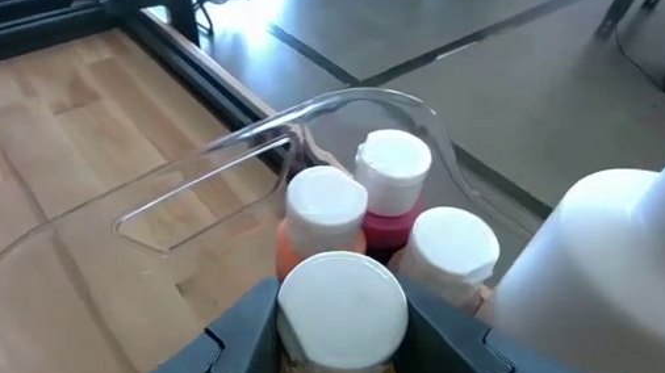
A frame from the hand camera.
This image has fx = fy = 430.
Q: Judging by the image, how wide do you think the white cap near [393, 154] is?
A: 0.025 m
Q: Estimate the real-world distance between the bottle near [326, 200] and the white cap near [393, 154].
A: 0.034 m
